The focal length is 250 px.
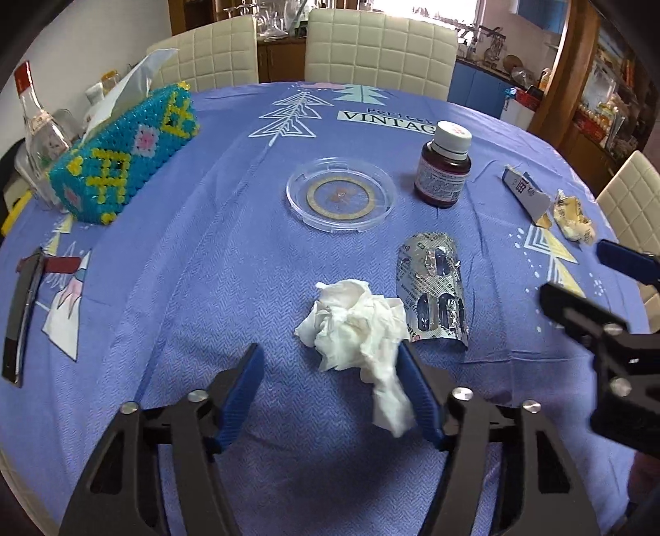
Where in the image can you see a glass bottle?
(35,123)

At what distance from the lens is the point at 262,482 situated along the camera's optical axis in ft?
0.313

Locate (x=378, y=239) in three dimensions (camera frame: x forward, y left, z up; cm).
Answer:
(17.9, -3.5, 2.9)

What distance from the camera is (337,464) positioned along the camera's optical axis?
0.338 ft

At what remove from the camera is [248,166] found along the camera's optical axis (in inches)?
8.86

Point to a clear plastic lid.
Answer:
(340, 193)

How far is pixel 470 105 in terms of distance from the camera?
6.887 feet

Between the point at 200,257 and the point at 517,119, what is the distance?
2226mm

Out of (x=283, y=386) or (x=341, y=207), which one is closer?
(x=283, y=386)

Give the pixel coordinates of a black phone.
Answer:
(18, 313)

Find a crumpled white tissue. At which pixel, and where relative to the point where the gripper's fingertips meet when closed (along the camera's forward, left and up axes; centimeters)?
(359, 325), offset (-2.2, -1.3, 1.5)

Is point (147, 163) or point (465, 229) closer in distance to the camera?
point (465, 229)

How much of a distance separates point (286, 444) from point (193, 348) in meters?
0.077

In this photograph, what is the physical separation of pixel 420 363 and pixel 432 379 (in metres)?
0.010

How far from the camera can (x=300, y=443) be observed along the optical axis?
0.355 ft

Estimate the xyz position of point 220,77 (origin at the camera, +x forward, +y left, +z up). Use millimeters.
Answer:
(519, 326, 602)

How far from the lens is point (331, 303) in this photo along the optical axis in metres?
0.116

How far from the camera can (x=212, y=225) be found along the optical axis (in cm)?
18.3

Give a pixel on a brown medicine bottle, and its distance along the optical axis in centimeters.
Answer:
[444, 166], 16.9 centimeters

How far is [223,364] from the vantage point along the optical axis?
128 mm

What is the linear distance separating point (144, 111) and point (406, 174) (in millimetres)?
296

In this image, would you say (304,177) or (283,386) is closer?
(283,386)

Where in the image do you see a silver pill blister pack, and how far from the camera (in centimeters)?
(433, 290), 13.5 centimeters
